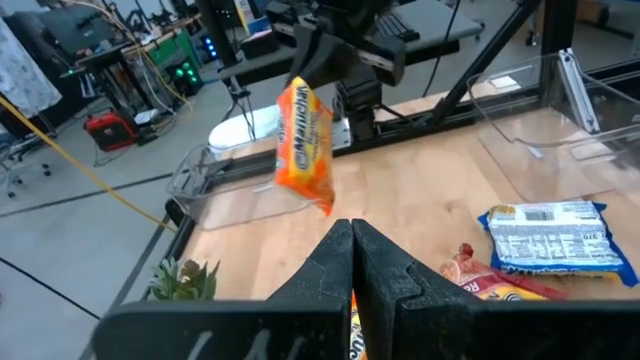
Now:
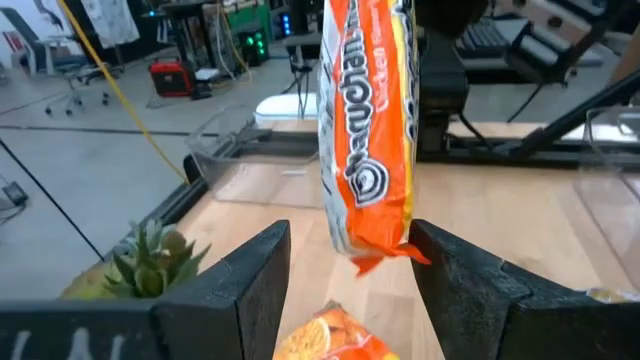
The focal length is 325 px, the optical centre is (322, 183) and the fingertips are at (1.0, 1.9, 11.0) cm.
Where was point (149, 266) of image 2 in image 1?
[181, 289]
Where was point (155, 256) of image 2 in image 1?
[179, 282]
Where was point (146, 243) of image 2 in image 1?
[170, 275]
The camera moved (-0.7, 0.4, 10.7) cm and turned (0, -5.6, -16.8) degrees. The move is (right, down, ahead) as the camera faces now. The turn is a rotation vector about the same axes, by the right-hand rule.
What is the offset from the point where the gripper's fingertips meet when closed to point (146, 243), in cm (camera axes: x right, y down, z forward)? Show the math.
In image 1: (170, 275)
Lens distortion: small
With the camera's turn undone = (170, 275) rotated by (0, 5.6, 16.8) degrees = (188, 230)
Shift in x = 188 - 146 = 42 px
Pixels from centre = 188 - 322 = -134 px
Depth = (focal length × move right - pixels from centre × move ahead) / shift = (325 × (-0.7) - (-134) × 10.7) / 42 = (-227.5 - (-1433.8)) / 42 = 1206.3 / 42 = 28.7 cm
Right of the camera ≈ -15.7 cm
Down from the camera ≈ 5.4 cm
From the fingertips = (right, down, depth) - fingertips = (-15.7, 5.4, 28.7) - (1.0, 1.9, 11.0) = (-16.7, 3.5, 17.7) cm
Would closing now pinch that exact spot? no
